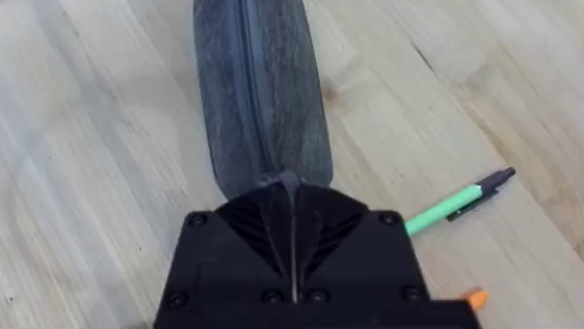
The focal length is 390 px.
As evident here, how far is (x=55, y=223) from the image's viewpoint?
26.9 centimetres

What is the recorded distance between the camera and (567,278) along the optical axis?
0.282m

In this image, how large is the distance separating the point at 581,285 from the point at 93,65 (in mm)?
398

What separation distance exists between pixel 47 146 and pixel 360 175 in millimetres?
230

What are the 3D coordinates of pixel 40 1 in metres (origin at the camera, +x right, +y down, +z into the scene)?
(-0.202, -0.131, 0.310)

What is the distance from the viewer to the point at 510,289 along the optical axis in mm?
278

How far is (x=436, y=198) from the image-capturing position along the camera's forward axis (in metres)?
0.291

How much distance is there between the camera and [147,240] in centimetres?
27.1

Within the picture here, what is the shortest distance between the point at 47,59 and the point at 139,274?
0.181 metres

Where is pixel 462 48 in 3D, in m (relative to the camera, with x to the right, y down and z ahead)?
(0.142, -0.097, 0.324)

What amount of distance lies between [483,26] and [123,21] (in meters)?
0.299

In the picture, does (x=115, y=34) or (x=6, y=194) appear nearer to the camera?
(x=6, y=194)

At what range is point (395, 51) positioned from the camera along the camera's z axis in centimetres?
32.0

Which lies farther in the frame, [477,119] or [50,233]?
[477,119]

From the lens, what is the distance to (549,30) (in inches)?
13.17

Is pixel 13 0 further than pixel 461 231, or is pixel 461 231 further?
pixel 13 0

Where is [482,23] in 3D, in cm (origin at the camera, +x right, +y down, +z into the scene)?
(16.2, -12.0, 33.2)

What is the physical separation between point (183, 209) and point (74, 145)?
94 millimetres

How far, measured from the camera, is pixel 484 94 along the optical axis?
1.034 ft

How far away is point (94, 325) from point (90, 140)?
0.421 feet

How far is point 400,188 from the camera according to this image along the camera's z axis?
0.291m
